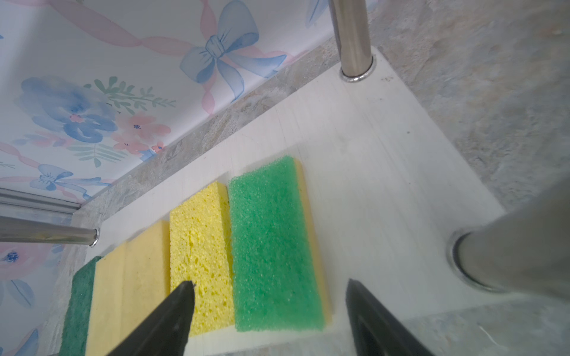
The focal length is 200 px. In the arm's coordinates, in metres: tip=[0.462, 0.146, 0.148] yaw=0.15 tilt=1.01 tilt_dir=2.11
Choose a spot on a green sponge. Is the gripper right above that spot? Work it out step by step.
Green sponge: at (278, 302)
Where the gripper would land: (304, 287)
Error right in the picture ≈ -0.019 m
Error up in the picture ≈ -0.008 m
Picture right, in the arm's axes = (cos(yaw), sin(yaw)) = (cos(0.15), sin(0.15)) = (0.989, 0.149)
Picture up, in the arm's axes = (-sin(yaw), cos(yaw)) = (-0.149, 0.989)
Move = error right × picture right + error up × picture up = -0.019 × (0.989, 0.149) + (-0.008) × (-0.149, 0.989) = (-0.018, -0.011) m
Target = tip + move = (0.462, 0.146) + (-0.018, -0.011) = (0.444, 0.135) m
Length of the move = √((-0.018)² + (-0.011)²) = 0.021 m
Lined up (within 0.02 m)? 0.021 ≥ 0.02, so no
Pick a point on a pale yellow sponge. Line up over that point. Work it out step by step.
Pale yellow sponge: at (200, 247)
Where the gripper would land: (304, 287)
Error right in the picture ≈ -0.104 m
Error up in the picture ≈ 0.031 m
Picture right, in the arm's axes = (cos(yaw), sin(yaw)) = (cos(0.15), sin(0.15)) = (0.989, 0.149)
Picture up, in the arm's axes = (-sin(yaw), cos(yaw)) = (-0.149, 0.989)
Move = error right × picture right + error up × picture up = -0.104 × (0.989, 0.149) + 0.031 × (-0.149, 0.989) = (-0.107, 0.015) m
Target = tip + move = (0.462, 0.146) + (-0.107, 0.015) = (0.355, 0.161) m
Length of the move = √((-0.107)² + 0.015²) = 0.108 m
Lined up already (within 0.02 m)? 0.108 ≥ 0.02, so no
